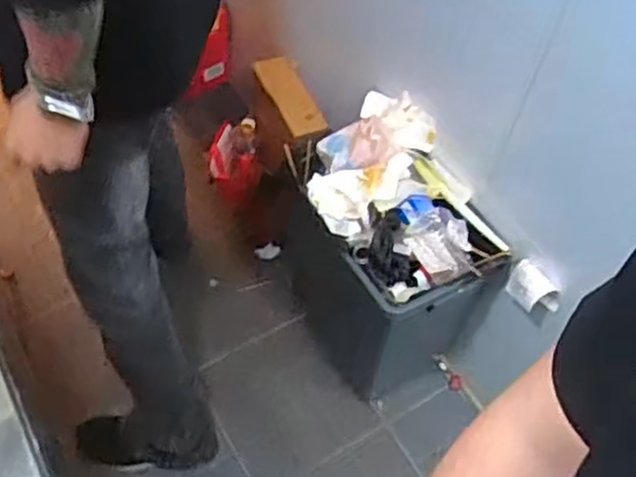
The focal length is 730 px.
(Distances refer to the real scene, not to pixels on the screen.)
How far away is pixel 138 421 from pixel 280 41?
0.979 meters

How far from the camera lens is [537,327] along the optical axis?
126.3cm

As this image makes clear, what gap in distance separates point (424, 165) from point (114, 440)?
0.788 m

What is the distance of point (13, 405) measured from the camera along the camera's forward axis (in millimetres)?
745

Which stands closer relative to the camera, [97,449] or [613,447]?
[613,447]

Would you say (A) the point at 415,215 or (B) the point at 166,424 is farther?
(B) the point at 166,424

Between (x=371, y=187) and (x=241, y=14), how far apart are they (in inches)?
28.71

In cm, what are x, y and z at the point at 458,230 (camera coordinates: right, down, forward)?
(24.7, -1.7, 132.1)

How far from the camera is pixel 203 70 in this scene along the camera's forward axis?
1.903 meters

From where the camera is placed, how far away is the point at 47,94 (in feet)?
2.438

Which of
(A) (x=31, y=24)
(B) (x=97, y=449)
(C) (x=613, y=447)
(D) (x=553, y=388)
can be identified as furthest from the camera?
(B) (x=97, y=449)

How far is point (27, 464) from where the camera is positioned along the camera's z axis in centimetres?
69.8

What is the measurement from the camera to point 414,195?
1248 millimetres

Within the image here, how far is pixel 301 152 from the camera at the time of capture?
1276mm

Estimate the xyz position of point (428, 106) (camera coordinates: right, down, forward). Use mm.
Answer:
(193, -234, 1284)

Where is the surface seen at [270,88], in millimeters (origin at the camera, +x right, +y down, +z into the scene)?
(-100, -315, 1506)

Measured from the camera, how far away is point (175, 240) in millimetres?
1605

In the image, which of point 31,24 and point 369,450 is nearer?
point 31,24

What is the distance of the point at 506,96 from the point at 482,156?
5.73 inches

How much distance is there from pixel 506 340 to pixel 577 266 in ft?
0.833

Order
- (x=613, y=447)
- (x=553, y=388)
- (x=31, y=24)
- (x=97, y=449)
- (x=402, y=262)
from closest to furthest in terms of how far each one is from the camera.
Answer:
(x=613, y=447) → (x=553, y=388) → (x=31, y=24) → (x=402, y=262) → (x=97, y=449)

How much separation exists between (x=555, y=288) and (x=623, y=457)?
0.860 m

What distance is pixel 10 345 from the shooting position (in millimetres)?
1445
